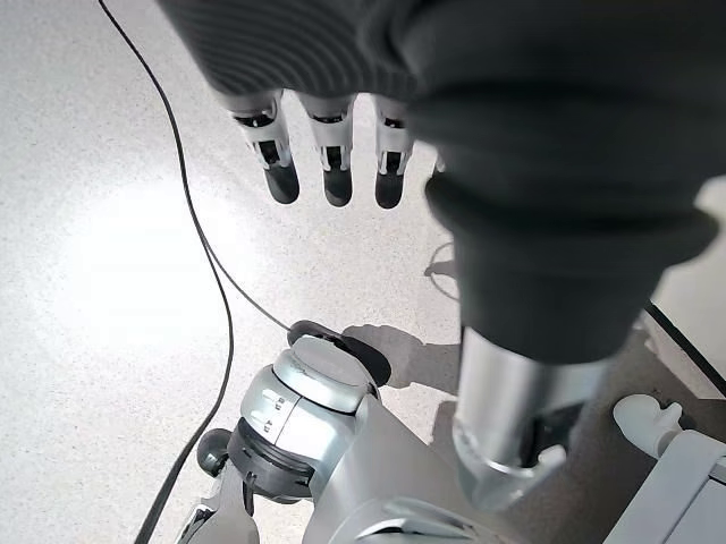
(1) Is the spot at pixel (121, 282) less than 1.4 meters from the camera?
Solution: Yes
(2) What is the depth value of the spot at pixel (294, 394)? [m]
Solution: 0.246
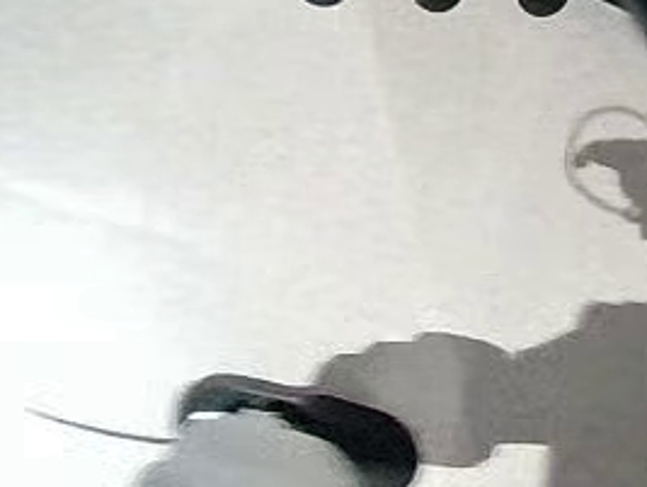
(3) Is the spot at pixel (461, 413) less than 2 meters from the camera?
Solution: Yes
(4) What is the depth value of the spot at pixel (32, 107)? [m]
Solution: 0.680
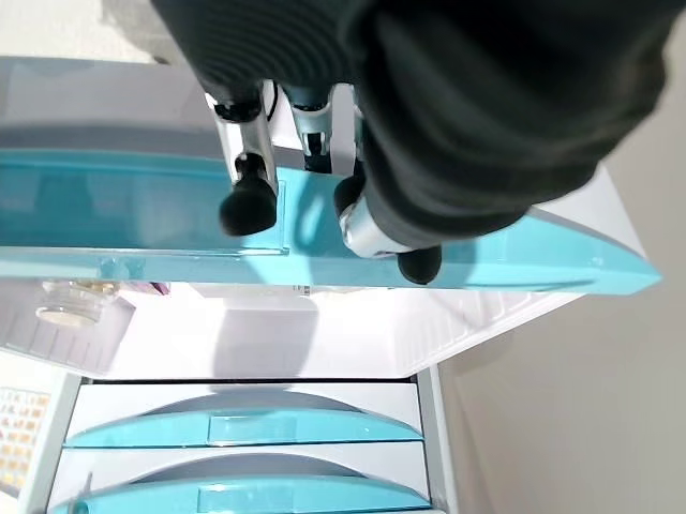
(5) Is the spot at pixel (188, 433) less than 0.23 meters from the camera?
Solution: No
(6) What is the depth value of the spot at pixel (278, 320)? [m]
Solution: 0.474
